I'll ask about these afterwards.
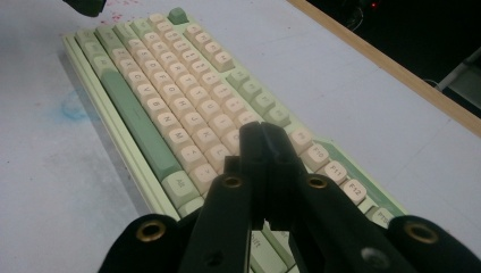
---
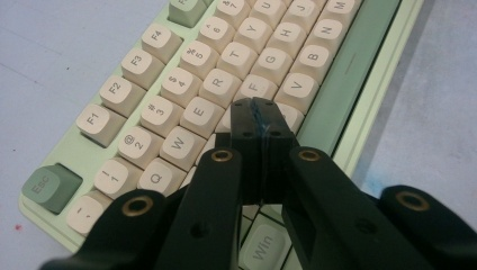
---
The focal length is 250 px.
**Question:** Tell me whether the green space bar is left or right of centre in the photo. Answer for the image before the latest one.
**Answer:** Left.

